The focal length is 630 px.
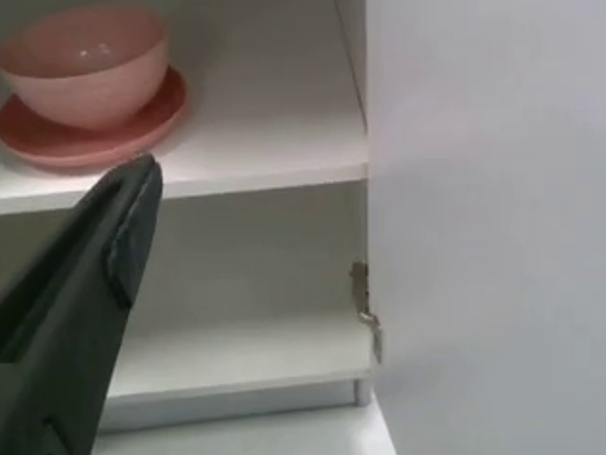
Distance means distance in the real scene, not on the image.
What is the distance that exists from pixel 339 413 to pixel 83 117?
18.65 inches

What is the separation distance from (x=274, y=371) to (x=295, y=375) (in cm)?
2.4

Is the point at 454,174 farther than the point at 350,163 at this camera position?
No

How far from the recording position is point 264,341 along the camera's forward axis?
728 millimetres

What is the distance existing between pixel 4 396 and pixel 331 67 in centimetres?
55.8

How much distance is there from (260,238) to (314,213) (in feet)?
0.256

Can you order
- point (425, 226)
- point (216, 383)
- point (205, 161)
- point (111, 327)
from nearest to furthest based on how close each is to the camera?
point (111, 327), point (425, 226), point (205, 161), point (216, 383)

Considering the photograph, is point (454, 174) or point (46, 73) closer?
point (454, 174)

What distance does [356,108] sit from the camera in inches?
21.71

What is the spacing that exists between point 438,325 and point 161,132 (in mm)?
283

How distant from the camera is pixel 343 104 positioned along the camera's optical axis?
55.5 centimetres

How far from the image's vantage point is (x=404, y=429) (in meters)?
0.579

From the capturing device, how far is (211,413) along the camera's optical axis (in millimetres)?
792

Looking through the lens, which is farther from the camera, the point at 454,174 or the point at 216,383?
the point at 216,383

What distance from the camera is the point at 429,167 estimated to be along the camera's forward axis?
1.173ft

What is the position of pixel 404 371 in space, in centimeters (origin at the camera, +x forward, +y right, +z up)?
(53.1, 8.7, -12.3)

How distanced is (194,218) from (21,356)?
77.3 centimetres

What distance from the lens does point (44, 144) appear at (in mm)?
529

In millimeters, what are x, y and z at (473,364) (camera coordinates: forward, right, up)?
(357, 99, -79)

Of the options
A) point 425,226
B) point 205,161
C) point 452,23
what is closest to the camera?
point 452,23

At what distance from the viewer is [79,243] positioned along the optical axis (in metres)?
0.099

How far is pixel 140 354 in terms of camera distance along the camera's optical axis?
0.735 metres

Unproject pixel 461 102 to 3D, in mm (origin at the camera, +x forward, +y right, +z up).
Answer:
(289, 76, 59)
